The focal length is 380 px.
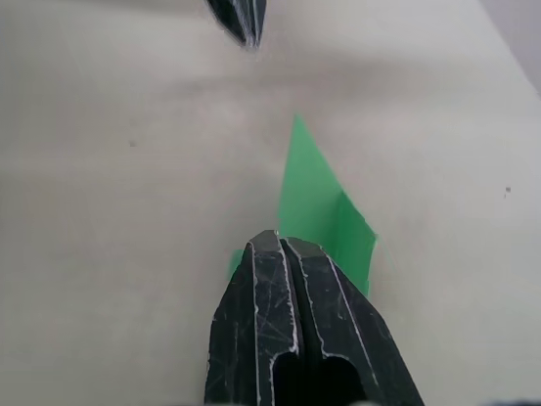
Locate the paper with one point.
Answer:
[319,203]

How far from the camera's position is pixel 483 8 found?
325 millimetres

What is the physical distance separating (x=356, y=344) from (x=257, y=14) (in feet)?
0.510

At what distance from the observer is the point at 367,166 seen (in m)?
0.221

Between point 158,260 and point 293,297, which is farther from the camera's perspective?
point 158,260

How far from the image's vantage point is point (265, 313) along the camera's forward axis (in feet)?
0.208

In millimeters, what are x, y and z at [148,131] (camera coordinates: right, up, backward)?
(-69, 40, -214)

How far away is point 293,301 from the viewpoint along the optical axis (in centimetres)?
6.7

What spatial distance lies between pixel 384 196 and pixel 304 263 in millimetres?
149

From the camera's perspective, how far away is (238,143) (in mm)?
217

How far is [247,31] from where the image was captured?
17.1 cm

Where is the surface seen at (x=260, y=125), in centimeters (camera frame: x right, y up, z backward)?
(-0.6, 4.5, -22.5)

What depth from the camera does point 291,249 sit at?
0.080 metres

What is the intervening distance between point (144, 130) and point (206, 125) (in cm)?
3.5

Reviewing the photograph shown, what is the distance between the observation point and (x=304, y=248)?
8.1 cm

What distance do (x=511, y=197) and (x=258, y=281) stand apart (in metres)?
0.213

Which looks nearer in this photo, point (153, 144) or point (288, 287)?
point (288, 287)
